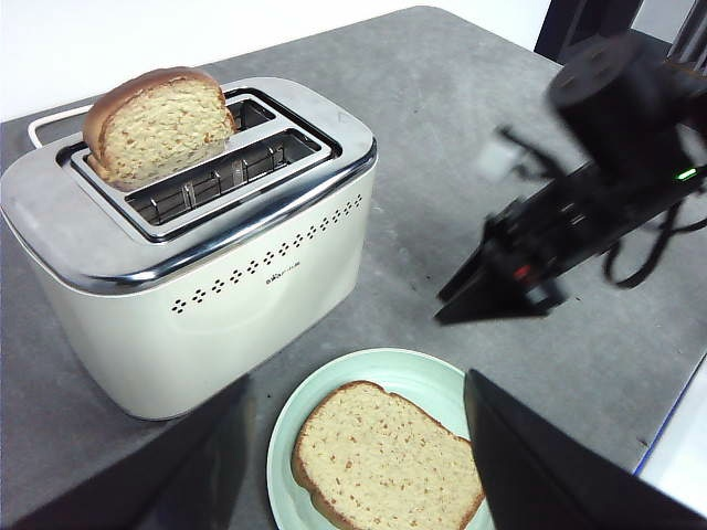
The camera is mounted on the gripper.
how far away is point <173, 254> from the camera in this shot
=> Along the camera's viewing axis, point <173, 254> is 29.2cm out.
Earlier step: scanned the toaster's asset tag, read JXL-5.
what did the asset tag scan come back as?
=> The asset tag read JXL-5.
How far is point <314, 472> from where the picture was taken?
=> The camera sees point <314, 472> at a depth of 37.7cm.
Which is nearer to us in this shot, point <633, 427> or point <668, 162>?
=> Out of point <633, 427> and point <668, 162>, closest to the camera is point <668, 162>.
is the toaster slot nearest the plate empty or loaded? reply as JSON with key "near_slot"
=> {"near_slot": "empty"}
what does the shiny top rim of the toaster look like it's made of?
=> It looks like polished metal.
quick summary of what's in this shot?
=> A cream toaster with bread sticking out of it sits on a grey surface by a pale green plate with another slice, with a blurry black robot gripper off to the right.
